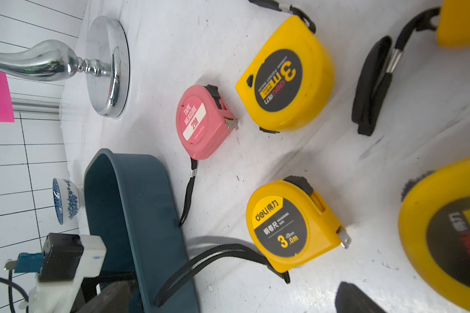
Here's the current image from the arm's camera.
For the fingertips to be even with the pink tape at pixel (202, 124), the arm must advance 5.2 inches.
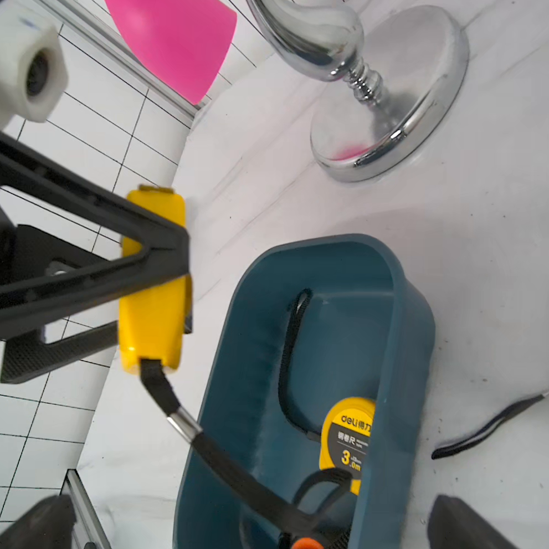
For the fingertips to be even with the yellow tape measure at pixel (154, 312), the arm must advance 2.1 inches.
